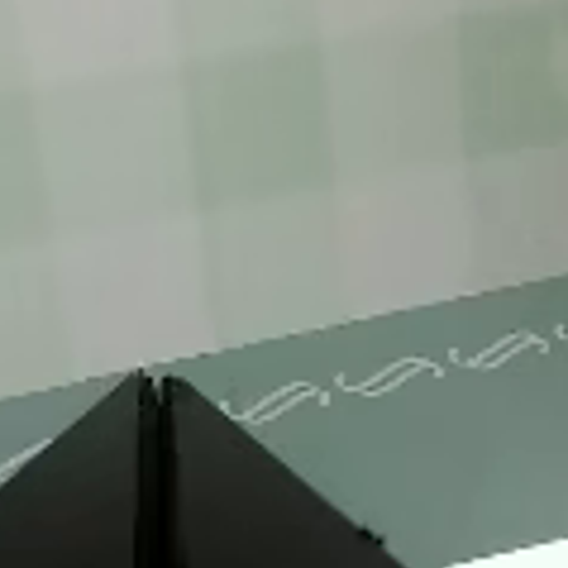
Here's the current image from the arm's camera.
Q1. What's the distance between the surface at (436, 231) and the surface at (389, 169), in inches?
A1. 0.9 inches.

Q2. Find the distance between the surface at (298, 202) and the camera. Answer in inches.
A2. 12.2 inches.

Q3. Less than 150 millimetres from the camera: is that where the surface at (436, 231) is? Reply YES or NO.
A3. NO.

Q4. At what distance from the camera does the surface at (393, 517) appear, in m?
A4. 0.341 metres.

